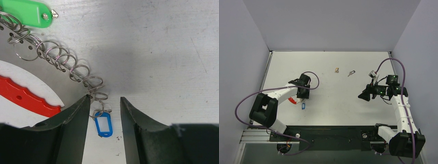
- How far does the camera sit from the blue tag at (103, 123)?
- 19.0 centimetres.
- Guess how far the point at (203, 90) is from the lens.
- 16.3 centimetres.
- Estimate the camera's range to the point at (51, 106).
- 17.9 centimetres.
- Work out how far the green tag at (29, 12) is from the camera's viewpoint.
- 12.0 centimetres.
